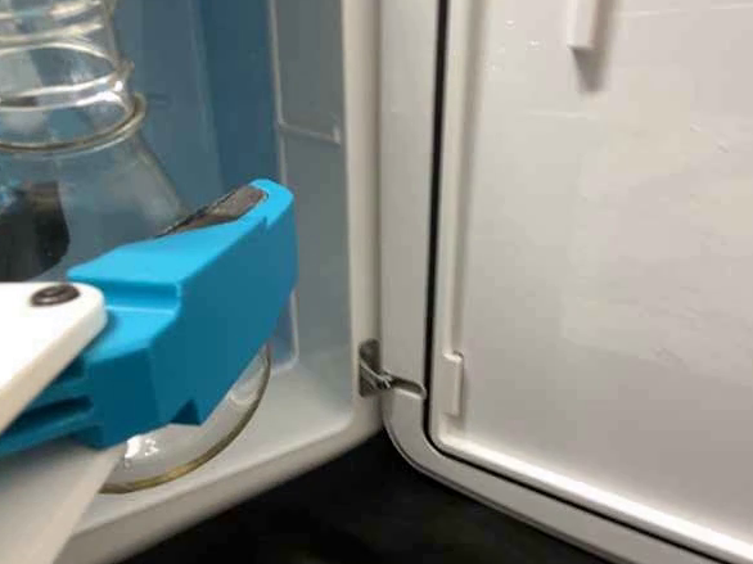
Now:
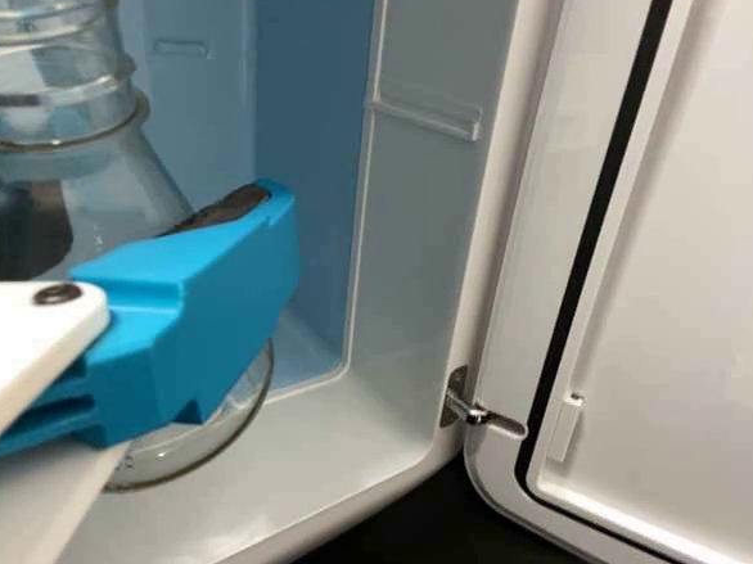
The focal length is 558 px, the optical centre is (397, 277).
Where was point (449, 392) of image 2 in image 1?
[362, 363]
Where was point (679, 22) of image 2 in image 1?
[458, 26]
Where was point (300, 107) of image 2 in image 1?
[241, 137]
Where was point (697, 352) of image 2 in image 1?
[535, 301]
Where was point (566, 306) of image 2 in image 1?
[431, 274]
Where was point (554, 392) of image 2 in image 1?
[437, 352]
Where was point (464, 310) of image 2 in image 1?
[358, 288]
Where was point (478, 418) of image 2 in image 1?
[387, 383]
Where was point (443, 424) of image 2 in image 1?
[363, 394]
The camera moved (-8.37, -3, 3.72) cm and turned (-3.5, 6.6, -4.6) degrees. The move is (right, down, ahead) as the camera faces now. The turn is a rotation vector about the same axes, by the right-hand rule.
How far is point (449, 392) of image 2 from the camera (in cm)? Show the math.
In image 1: (362, 363)
Lens distortion: small
Corrected for the turn = (362, 363) rotated by (3.5, -6.6, 4.6) degrees = (292, 324)
Disparity in x = 292 − 449 = -157 px
Pixels from centre = 292 − 397 = -105 px
Depth = (focal length × move right − pixels from centre × move ahead) ÷ disparity = (558 × (-8.37) − (-105) × 3.72) ÷ (-157) = (-4670.46 − (-390.6)) ÷ (-157) = -4279.86 ÷ (-157) = 27.3 cm
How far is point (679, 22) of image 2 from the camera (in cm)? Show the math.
In image 1: (458, 26)
Lens distortion: small
Corrected for the turn = (458, 26) rotated by (3.5, -6.6, 4.6) degrees = (416, -11)
Disparity in x = 416 − 679 = -263 px
Pixels from centre = 416 − 397 = 19 px
Depth = (focal length × move right − pixels from centre × move ahead) ÷ disparity = (558 × (-8.37) − 19 × 3.72) ÷ (-263) = (-4670.46 − 70.68) ÷ (-263) = -4741.14 ÷ (-263) = 18.0 cm
